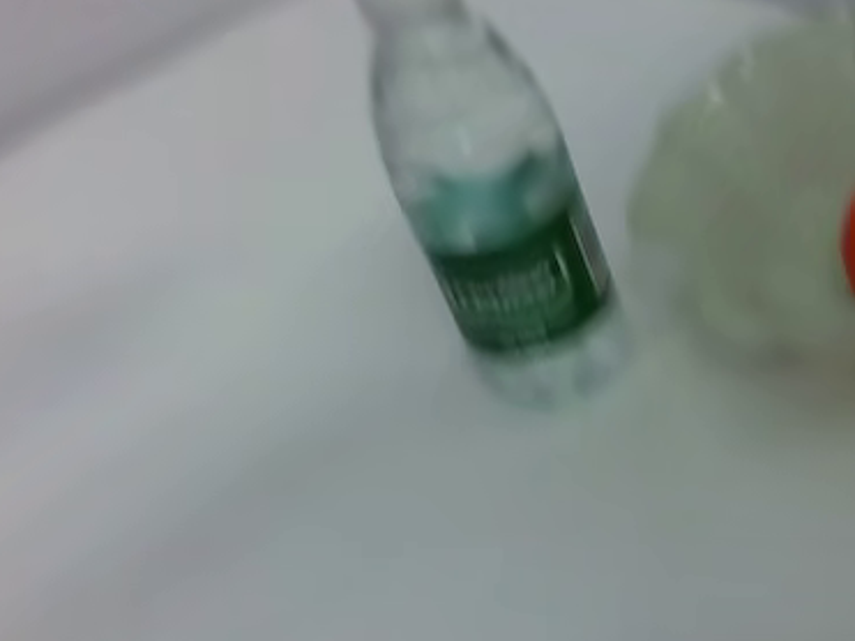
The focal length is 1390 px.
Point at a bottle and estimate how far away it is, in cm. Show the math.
Pixel: (475, 155)
Edge pixels: (397, 193), (557, 128)
Size in pixels = √((557 - 397)² + (193 - 128)²) = 173 px
True size ≈ 5.7 cm
Distance = focal length × true size / size in pixels = 1390 × 5.7 / 173 = 45.8 cm
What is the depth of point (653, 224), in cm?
48.1
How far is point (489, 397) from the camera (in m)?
0.517
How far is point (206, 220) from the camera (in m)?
0.674
